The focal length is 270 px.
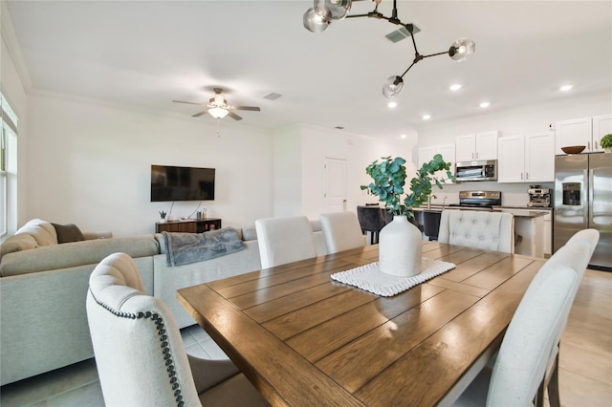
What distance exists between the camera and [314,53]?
302cm

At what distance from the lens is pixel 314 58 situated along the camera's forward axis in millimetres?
3123

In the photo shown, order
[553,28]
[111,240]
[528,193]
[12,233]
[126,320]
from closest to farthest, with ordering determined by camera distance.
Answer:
[126,320] < [111,240] < [553,28] < [12,233] < [528,193]

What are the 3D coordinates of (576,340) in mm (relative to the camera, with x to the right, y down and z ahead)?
(2169, 1102, 2203)

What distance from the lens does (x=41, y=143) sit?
4.12m

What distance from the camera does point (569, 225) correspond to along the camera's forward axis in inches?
165

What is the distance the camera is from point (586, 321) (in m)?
2.50

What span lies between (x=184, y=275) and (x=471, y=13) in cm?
329

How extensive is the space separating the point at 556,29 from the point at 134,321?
3855 millimetres

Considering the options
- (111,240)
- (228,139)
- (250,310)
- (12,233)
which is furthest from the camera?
(228,139)

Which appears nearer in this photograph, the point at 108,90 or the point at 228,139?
the point at 108,90

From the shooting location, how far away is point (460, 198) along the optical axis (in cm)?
557

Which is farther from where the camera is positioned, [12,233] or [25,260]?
[12,233]

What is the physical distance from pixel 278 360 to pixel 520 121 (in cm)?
611

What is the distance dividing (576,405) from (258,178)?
230 inches

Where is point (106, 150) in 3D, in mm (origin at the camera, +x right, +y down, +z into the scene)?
(-3357, -894, 4621)

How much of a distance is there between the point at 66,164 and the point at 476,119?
7.34 m

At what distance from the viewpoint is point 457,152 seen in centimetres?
551

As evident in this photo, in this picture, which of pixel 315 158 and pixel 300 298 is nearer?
pixel 300 298

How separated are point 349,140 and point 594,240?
6.09 meters

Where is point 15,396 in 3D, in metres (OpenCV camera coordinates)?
(-1.77, 1.17, 1.67)

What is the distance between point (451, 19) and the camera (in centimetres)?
245

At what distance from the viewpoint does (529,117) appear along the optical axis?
4.88 meters
